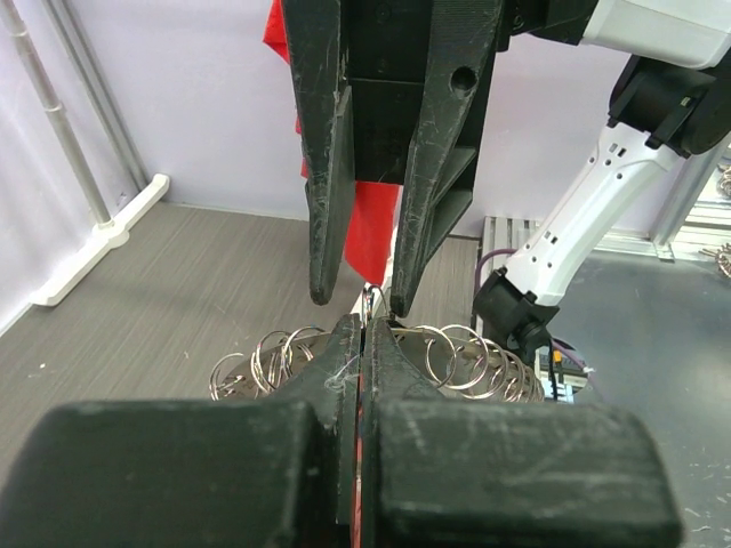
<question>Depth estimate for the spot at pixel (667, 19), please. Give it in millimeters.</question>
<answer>~305 mm</answer>
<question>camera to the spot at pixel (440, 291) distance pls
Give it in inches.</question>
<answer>~28.0 in</answer>
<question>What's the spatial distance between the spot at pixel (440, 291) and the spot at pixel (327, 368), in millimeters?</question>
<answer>~627 mm</answer>
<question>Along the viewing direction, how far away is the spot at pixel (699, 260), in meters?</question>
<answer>~0.726 m</answer>
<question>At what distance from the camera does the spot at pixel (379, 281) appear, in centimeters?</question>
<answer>~57.4 cm</answer>
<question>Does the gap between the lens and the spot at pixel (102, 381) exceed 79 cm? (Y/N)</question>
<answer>N</answer>
